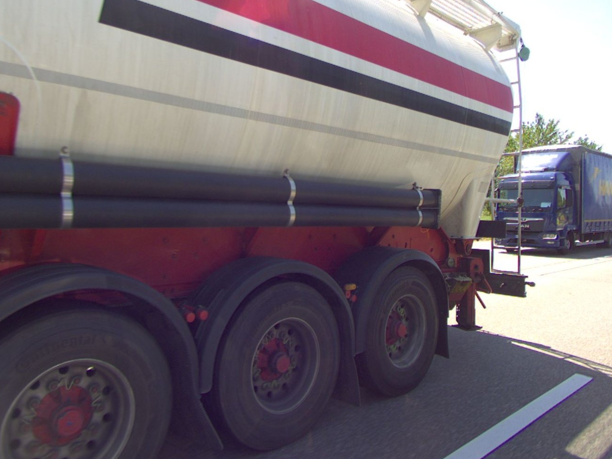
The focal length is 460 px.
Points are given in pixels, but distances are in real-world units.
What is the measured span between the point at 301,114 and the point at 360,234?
5.21 ft

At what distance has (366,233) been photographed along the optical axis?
4.35 metres

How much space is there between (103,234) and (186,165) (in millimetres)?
609

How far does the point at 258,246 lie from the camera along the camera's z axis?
347cm

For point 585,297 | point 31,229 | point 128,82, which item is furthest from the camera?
point 585,297

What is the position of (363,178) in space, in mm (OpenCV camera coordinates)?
(474, -408, 3866)

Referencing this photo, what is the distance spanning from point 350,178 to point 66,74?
228 centimetres

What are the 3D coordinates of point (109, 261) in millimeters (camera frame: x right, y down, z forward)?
(-1130, 177, 2599)

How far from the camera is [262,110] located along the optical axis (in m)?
2.73

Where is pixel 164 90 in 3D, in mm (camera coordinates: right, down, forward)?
(-780, -734, 2471)

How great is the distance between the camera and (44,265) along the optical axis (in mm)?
2439

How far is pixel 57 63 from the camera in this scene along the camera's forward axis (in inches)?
76.8

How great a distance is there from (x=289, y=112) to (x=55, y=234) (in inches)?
61.2

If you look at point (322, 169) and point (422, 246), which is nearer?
point (322, 169)

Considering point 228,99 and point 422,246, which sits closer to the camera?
point 228,99

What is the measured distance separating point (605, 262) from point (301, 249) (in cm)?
1343

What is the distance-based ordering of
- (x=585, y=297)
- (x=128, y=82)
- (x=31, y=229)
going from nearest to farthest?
1. (x=128, y=82)
2. (x=31, y=229)
3. (x=585, y=297)

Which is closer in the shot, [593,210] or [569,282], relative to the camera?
[569,282]

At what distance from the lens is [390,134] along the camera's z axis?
12.0 ft

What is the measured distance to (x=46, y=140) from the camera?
2168mm

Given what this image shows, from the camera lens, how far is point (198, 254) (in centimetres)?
310

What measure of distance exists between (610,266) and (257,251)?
41.9 ft

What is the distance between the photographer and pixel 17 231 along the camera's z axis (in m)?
2.35
